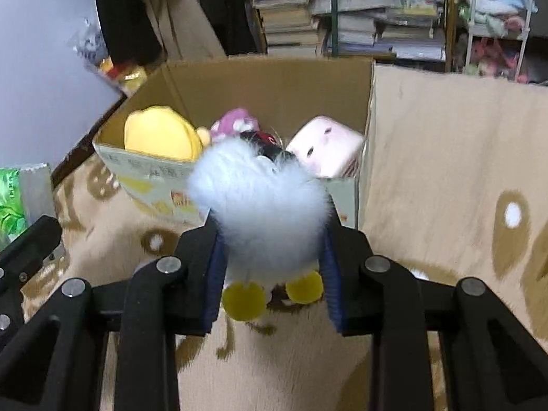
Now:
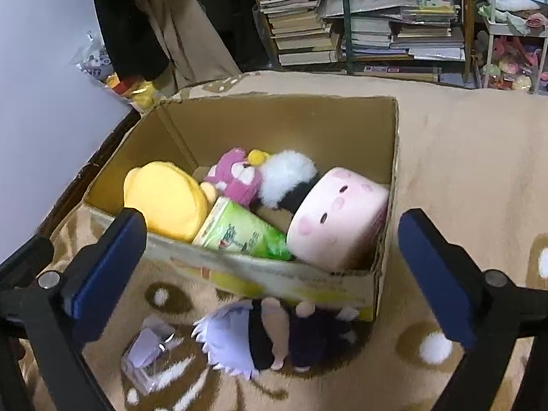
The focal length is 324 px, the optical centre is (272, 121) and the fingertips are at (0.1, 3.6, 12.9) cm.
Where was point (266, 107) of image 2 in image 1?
[260, 68]
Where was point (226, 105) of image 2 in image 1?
[225, 66]
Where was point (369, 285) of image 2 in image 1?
[351, 192]
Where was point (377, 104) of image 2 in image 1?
[357, 65]
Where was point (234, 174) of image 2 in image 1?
[227, 126]
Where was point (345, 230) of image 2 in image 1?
[328, 161]
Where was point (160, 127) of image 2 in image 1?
[162, 84]
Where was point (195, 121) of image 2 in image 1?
[194, 80]
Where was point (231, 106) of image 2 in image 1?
[229, 67]
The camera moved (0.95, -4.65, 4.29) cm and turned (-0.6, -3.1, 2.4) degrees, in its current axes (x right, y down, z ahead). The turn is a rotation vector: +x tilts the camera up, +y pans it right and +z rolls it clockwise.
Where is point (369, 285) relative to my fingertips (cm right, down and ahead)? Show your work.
Match in image 1: (351, 192)
Lens distortion: too large to triangulate
Depth ≈ 15.2 cm
Right of the camera ≈ 5.3 cm
Down from the camera ≈ 8.8 cm
From the fingertips = (right, down, depth) - fingertips = (5.3, 8.8, 15.2) - (0.1, 3.6, 12.9) = (5.2, 5.2, 2.3) cm
Between the fingers? no
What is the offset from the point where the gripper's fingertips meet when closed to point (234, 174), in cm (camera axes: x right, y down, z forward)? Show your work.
Match in image 1: (227, 126)
Lens distortion: small
Corrected for the turn = (227, 126) rotated by (0.6, 3.1, -2.4) degrees = (245, 124)
Disparity in y = 124 - 174 = -50 px
Pixels from centre = 124 - 121 = 3 px
Depth = (focal length × move down - pixels from centre × move ahead) / disparity = (324 × (-4.65) - 3 × 4.29) / (-50) = (-1506.6 - 12.87) / (-50) = -1519.47 / (-50) = 30.4 cm
Right of the camera = (x - centre x) × depth / focal length = (234 - 272) × 30.4 / 324 = -3.6 cm
Down from the camera = (y - centre y) × depth / focal length = (174 - 121) × 30.4 / 324 = 5.0 cm
From the fingertips = (right, down, depth) - fingertips = (-3.6, 5.0, 30.4) - (0.1, 3.6, 12.9) = (-3.7, 1.4, 17.5) cm
Between the fingers? no
